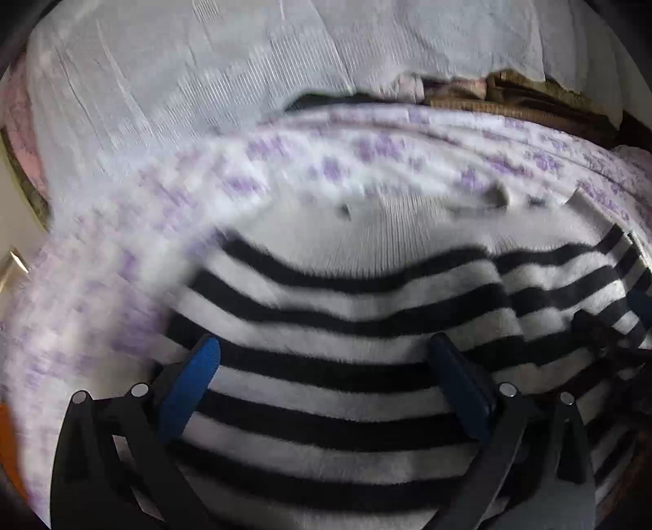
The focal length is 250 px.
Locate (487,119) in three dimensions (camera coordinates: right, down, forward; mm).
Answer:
(229, -206, 247)

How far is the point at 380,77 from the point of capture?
0.380 metres

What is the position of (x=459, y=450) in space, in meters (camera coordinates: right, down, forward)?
(0.053, 0.071, 0.067)

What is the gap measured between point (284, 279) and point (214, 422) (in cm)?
8.5

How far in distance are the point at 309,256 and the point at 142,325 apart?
0.412 ft

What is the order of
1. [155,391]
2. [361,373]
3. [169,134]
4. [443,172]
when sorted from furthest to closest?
[169,134], [443,172], [361,373], [155,391]

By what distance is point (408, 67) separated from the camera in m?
0.350

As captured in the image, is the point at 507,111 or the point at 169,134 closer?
the point at 507,111

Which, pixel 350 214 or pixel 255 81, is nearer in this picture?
pixel 350 214

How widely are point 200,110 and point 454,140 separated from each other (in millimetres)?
512

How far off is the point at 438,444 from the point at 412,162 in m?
0.250

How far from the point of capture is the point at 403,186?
21.5cm

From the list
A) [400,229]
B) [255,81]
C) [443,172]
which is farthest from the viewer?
[255,81]

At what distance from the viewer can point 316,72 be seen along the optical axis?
0.393 m

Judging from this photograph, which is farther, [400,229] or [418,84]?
[418,84]

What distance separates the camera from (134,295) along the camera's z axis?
153 millimetres

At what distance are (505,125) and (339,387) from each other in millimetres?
377

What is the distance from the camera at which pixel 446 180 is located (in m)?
0.210

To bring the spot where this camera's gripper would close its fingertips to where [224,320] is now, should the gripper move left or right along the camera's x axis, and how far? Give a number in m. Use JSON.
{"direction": "left", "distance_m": 0.051}

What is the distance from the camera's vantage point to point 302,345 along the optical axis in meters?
0.116

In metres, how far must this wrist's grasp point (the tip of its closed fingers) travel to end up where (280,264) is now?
0.045

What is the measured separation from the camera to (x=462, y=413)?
66mm

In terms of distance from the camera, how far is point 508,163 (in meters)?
0.211

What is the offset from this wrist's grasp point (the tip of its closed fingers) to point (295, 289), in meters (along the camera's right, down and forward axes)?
(-0.015, -0.022, 0.008)

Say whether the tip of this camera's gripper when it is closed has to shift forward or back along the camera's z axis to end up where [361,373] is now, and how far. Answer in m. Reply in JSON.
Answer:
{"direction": "back", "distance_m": 0.029}

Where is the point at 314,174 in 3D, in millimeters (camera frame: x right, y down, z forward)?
(-9, -99, 255)

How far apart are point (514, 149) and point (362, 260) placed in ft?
0.886
